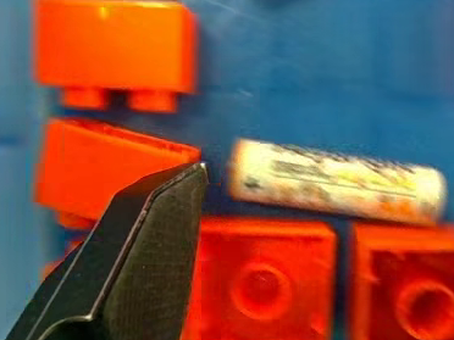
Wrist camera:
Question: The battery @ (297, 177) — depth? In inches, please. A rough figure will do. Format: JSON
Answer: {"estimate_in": 5}

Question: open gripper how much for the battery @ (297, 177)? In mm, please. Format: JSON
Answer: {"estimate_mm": 15}

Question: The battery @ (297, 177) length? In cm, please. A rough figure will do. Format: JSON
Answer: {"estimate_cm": 6}

